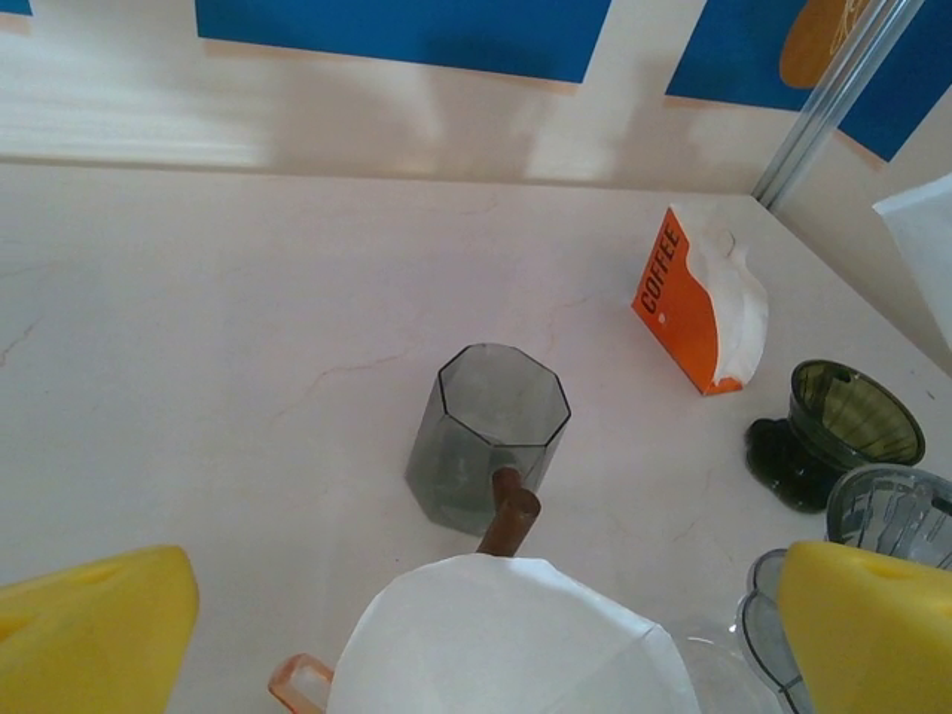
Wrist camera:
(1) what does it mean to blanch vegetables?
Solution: boil briefly, then chill in ice water
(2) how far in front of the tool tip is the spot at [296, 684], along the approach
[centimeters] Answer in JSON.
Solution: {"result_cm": 9.0}
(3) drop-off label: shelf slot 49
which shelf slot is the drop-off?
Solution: slot 49
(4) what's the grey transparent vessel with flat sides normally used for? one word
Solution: drinking
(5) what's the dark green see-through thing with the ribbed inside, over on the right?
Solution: It looks like a coffee dripper.
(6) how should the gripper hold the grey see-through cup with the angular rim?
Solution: gently, by its sides
